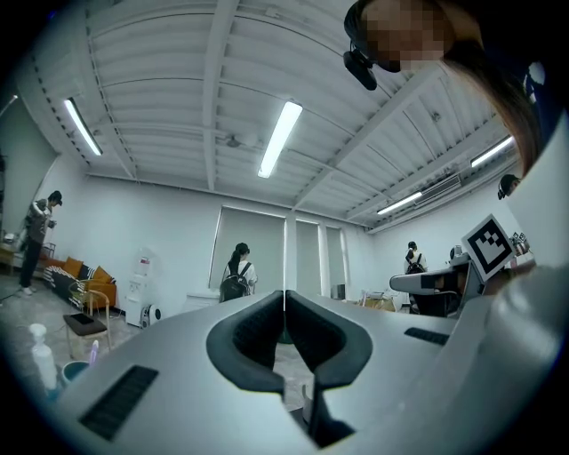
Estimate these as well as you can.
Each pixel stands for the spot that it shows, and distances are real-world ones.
Q: How far is pixel [258, 216] located from pixel [262, 212]? Use a full sentence.
A: The distance of pixel [258, 216] from pixel [262, 212] is about 0.6 feet.
Q: How far is pixel [183, 147] located from pixel [211, 169]? Use a full sentence.
A: The distance of pixel [183, 147] from pixel [211, 169] is about 2.5 feet.
Q: How far is pixel [314, 141] located from pixel [299, 227]? Use a full sentence.
A: The distance of pixel [314, 141] from pixel [299, 227] is about 9.0 feet.
Q: Pixel [232, 155] closer than pixel [262, 212]?
A: yes
Q: Is pixel [299, 227] nearer to the point the photo was taken from than pixel [211, 169]?
A: no
Q: Estimate the distance between the camera and pixel [258, 216]. Use a full sentence.
A: Looking through the camera, pixel [258, 216] is about 13.3 feet away.
Q: Depth estimate for pixel [183, 147], please. Use a full sentence.
A: Pixel [183, 147] has a depth from the camera of 7.0 feet.
Q: Tell me if pixel [314, 141] is nearer to the camera than 10 feet.
A: yes
